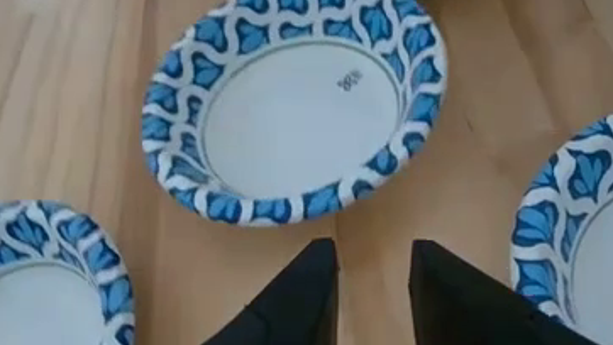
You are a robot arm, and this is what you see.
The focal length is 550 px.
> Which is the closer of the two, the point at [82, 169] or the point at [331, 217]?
the point at [331, 217]
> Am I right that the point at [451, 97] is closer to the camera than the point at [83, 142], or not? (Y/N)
Y
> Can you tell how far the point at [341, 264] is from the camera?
~29.8 centimetres
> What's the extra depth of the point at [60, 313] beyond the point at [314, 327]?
~24.8 centimetres
